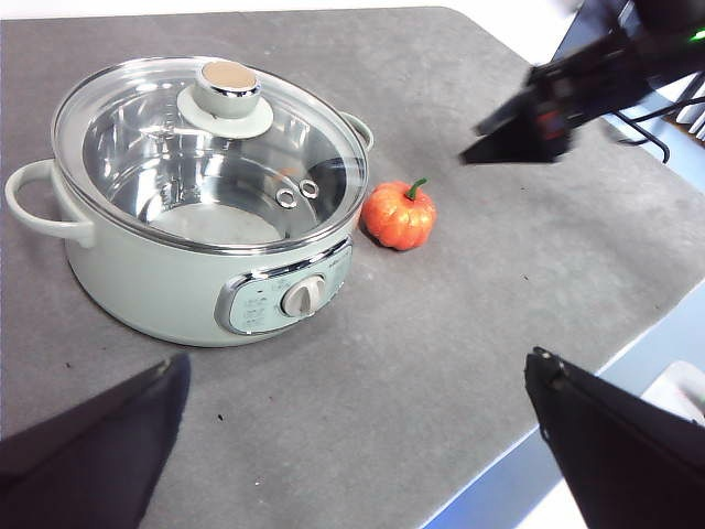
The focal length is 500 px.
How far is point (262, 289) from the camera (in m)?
0.360
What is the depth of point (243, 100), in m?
0.359
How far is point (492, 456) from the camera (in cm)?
44.1
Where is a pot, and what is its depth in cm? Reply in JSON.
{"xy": [204, 211], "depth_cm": 51.7}
